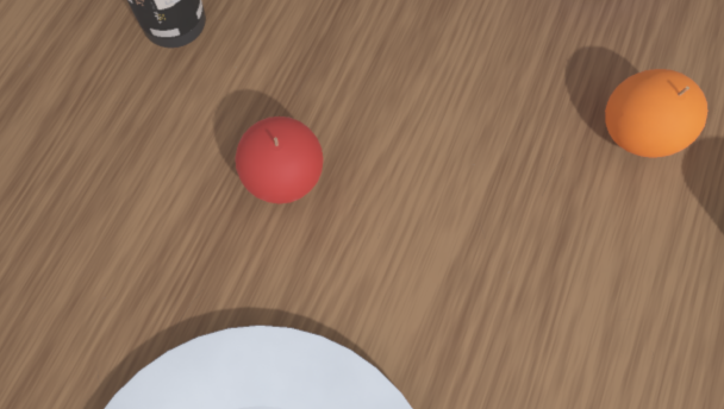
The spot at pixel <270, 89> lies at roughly 48.9 cm from the camera.
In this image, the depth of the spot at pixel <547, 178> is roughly 48.3 cm.
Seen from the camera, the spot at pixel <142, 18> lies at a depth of 45.6 cm.
